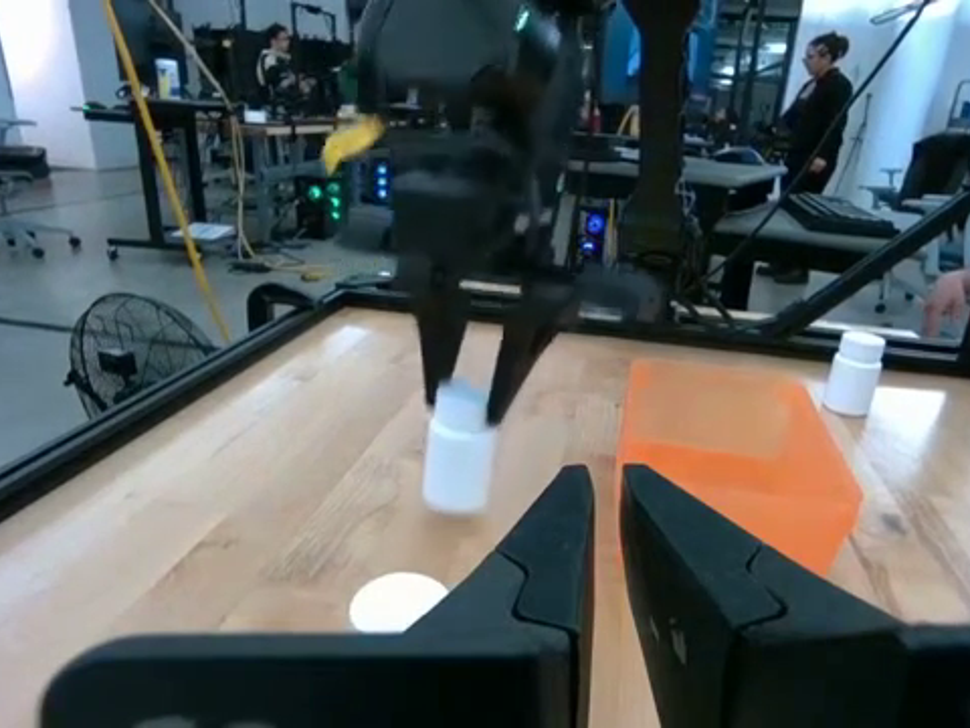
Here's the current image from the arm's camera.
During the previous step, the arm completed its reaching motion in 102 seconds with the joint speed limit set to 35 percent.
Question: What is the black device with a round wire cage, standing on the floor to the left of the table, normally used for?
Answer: It is a fan, which is normally used to circulate air and cool a space.

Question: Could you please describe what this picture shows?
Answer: The picture shows a robot arm gripping a small white bottle above a wooden table that also holds an orange container and another white bottle, with people and workstations in the background.

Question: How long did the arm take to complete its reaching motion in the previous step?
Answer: 102 seconds

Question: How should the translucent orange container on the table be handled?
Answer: It should be gripped gently by its sides so that it is not crushed or tipped over.

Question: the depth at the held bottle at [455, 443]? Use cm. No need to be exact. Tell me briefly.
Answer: Around 38 cm.

